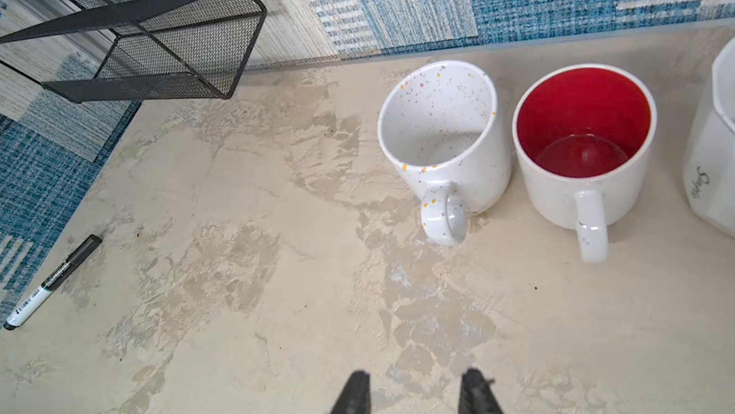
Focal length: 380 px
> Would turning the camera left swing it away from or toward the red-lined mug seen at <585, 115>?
away from
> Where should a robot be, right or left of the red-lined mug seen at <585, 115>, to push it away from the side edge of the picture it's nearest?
right
